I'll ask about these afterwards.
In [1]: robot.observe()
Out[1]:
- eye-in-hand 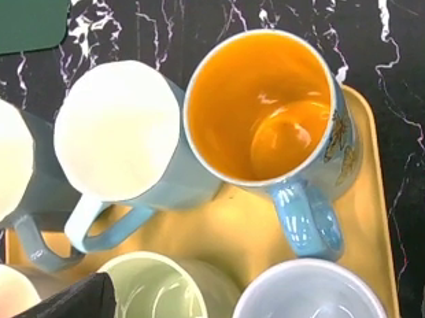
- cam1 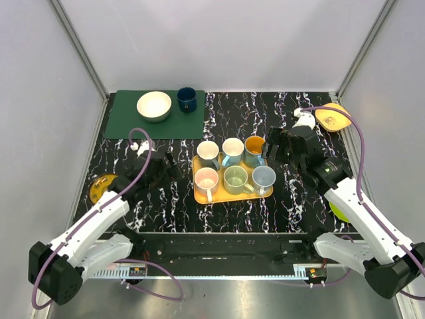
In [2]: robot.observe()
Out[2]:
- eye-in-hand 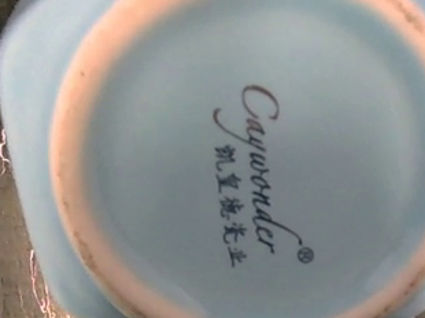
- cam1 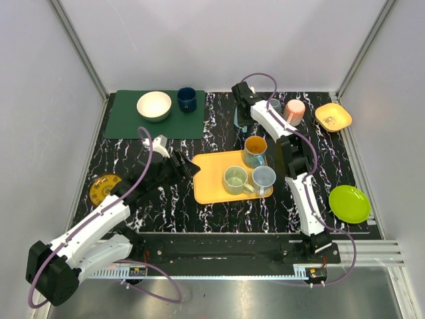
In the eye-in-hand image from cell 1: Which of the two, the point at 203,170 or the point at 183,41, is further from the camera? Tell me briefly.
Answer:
The point at 183,41 is further.
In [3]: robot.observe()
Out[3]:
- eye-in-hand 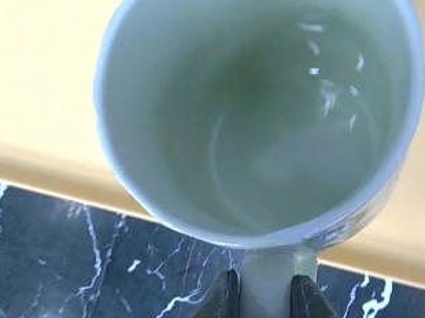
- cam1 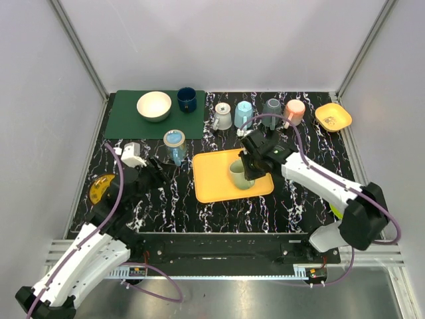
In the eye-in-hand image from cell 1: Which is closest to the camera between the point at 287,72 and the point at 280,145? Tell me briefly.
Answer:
It's the point at 287,72.
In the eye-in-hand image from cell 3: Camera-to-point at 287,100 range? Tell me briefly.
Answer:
Depth: 19.4 centimetres.
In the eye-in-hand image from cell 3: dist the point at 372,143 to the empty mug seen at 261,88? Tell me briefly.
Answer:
Best guess: 4.4 centimetres.
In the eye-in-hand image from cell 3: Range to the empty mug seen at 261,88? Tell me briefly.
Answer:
That's 19.4 centimetres.
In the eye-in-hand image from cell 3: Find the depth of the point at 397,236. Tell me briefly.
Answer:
About 24.6 centimetres from the camera.
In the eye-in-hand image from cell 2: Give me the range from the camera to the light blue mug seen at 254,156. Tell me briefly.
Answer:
Its depth is about 6.8 centimetres.
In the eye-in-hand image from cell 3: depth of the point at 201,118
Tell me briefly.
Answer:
The point at 201,118 sits about 18.9 centimetres away.
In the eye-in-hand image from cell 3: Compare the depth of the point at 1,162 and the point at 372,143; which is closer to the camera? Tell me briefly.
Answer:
The point at 372,143, it seems.
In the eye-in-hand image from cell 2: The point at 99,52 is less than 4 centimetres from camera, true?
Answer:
No
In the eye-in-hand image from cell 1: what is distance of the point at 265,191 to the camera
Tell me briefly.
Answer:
28.2 centimetres, roughly.
